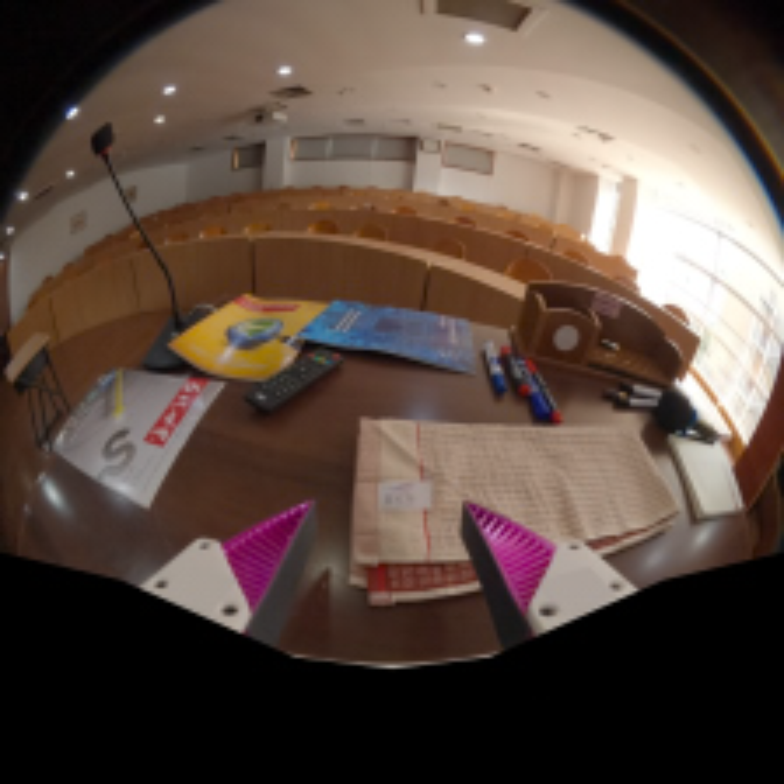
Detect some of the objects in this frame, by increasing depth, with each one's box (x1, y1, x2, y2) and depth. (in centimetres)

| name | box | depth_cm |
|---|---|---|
| black remote control | [245, 350, 343, 413] | 34.1 |
| black gooseneck microphone | [91, 122, 206, 371] | 38.0 |
| marker pen | [500, 346, 532, 399] | 42.9 |
| wooden desk organizer | [518, 280, 682, 388] | 45.5 |
| yellow booklet | [168, 294, 326, 382] | 46.6 |
| marker pen | [483, 343, 508, 396] | 46.8 |
| blue booklet | [298, 301, 476, 374] | 51.4 |
| wooden chair | [504, 259, 553, 284] | 220.7 |
| wooden chair | [434, 238, 466, 259] | 228.5 |
| wooden chair | [354, 224, 388, 242] | 265.6 |
| wooden chair | [242, 220, 273, 238] | 309.7 |

